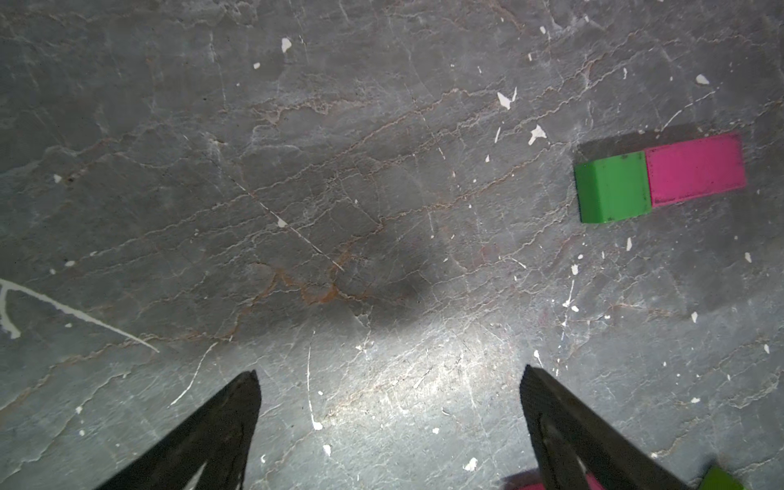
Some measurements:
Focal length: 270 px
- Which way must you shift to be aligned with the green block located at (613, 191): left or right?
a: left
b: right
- b
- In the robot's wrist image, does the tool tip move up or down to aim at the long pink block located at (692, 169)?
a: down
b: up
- b
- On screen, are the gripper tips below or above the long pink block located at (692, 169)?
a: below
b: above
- a
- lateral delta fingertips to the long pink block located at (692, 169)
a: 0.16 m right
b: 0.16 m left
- a
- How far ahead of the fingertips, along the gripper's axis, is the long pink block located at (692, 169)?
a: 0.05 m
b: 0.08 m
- b
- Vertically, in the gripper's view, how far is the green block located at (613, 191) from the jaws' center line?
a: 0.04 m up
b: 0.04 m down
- a
